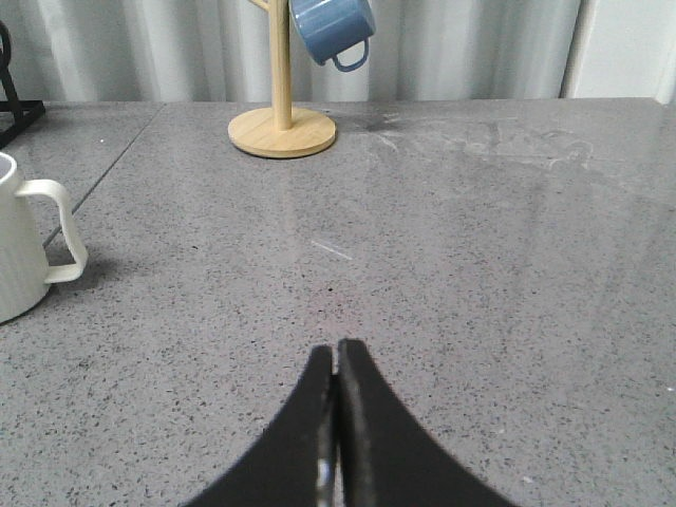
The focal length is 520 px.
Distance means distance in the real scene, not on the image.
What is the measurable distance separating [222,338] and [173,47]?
511mm

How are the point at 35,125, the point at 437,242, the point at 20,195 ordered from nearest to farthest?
the point at 20,195, the point at 437,242, the point at 35,125

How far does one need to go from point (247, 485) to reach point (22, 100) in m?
0.752

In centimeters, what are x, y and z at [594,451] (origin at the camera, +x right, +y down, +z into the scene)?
(13.4, 10.8, 27.1)

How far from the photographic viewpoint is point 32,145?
1.972 feet

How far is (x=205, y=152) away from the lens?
1.914 feet

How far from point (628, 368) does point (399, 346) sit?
0.138 metres

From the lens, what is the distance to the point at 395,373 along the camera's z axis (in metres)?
0.314

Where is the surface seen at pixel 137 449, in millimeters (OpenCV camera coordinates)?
(-102, 108, 273)

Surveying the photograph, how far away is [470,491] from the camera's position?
0.062 meters

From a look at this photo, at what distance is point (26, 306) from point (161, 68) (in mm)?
464

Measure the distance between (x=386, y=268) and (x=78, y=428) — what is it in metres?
0.228

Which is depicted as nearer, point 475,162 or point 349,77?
point 475,162

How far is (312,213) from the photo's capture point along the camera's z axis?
471 millimetres

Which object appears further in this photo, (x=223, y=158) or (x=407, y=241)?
(x=223, y=158)

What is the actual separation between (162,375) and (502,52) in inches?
25.64

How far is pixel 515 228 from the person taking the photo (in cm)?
45.0

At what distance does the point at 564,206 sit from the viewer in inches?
18.92

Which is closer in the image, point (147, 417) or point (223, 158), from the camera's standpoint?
point (147, 417)

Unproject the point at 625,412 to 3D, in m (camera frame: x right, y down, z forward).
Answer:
(0.161, 0.095, 0.291)

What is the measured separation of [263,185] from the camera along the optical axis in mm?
518

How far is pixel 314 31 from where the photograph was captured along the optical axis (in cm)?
52.1

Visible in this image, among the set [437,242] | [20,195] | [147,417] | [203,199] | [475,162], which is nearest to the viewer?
[147,417]
